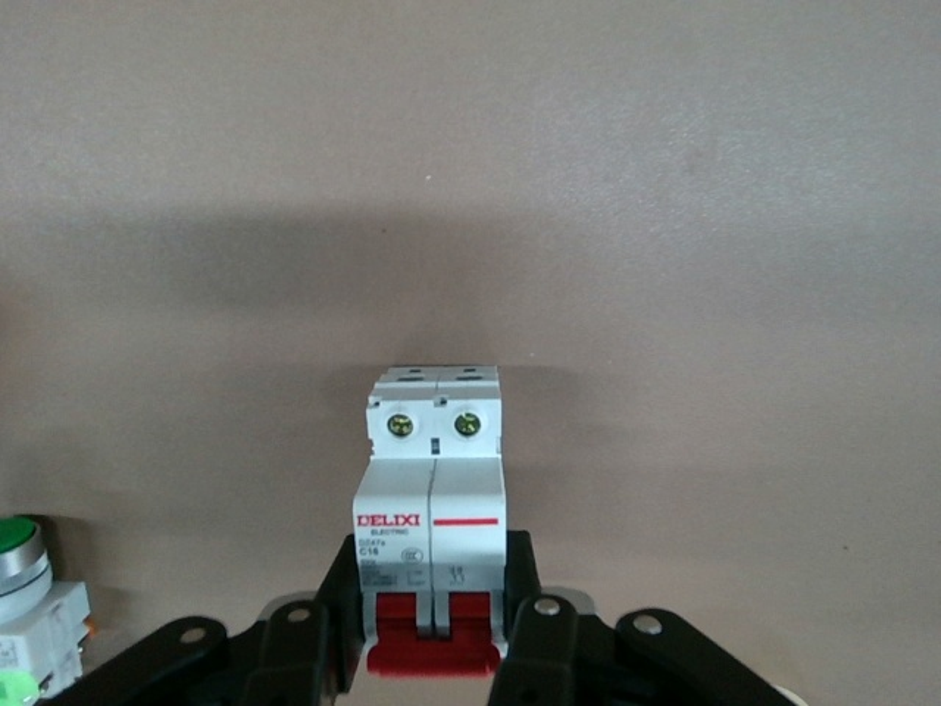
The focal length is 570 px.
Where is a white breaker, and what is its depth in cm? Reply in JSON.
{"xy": [430, 506], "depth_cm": 13.5}
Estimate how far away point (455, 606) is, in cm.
13.7
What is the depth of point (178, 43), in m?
0.170
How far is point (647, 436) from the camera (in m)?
0.195
